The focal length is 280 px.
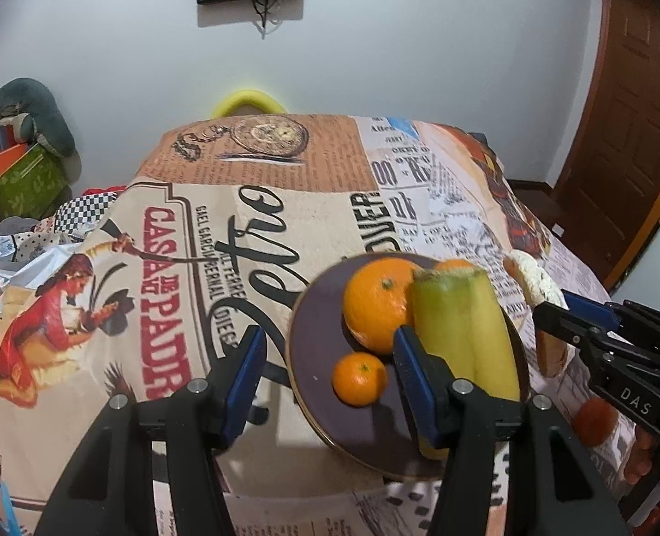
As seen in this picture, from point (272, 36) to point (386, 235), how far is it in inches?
40.88

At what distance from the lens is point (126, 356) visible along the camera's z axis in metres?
0.165

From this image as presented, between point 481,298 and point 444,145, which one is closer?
point 481,298

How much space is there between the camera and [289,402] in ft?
0.552

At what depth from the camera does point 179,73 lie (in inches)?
32.27

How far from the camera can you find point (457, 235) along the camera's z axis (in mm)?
313

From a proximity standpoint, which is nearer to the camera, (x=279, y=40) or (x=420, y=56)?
(x=279, y=40)

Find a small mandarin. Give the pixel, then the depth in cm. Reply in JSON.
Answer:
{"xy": [359, 379], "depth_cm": 15.7}

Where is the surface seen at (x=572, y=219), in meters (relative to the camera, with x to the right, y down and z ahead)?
(1.745, -0.328, 1.463)

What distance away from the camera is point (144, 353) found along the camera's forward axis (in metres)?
0.172

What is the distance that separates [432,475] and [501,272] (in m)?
0.226

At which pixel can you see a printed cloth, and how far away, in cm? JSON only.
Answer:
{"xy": [193, 284], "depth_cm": 23.1}

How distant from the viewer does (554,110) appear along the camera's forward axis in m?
1.206

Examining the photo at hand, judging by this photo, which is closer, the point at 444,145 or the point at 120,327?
the point at 120,327

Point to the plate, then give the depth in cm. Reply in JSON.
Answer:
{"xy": [317, 330], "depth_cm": 19.5}

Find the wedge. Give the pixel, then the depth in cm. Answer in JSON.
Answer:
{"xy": [532, 280], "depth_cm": 15.0}

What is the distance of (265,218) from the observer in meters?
0.313

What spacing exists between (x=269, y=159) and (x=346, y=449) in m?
0.365

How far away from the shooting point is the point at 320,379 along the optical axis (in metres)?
0.170

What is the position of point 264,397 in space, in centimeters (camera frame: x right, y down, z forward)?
(-4.3, 8.5, 16.8)

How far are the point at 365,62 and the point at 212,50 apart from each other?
637 millimetres
